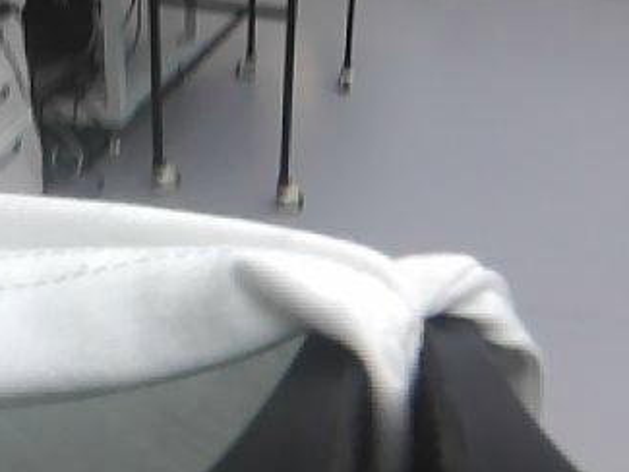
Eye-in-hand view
1. camera-to-spot at pixel (x=297, y=227) minus camera-to-spot at pixel (x=573, y=378)? [m]
0.43 metres.
2. Estimate the camera's range to the spot at pixel (x=120, y=39). [m]
2.66 metres.
3. By how much does the camera's distance to the spot at pixel (x=424, y=91) exceed its distance to the spot at pixel (x=324, y=225)? [m]
0.81 metres.
4. Distance, the spot at pixel (x=573, y=378) to the spot at pixel (x=120, y=39)? [m]
1.50 metres.
5. depth check: the spot at pixel (x=539, y=269) beyond the spot at pixel (x=608, y=407)? Yes or no?
Yes.
6. I want to know how far the spot at pixel (x=608, y=407) is from the spot at pixel (x=539, y=269). [m]
0.49 metres.
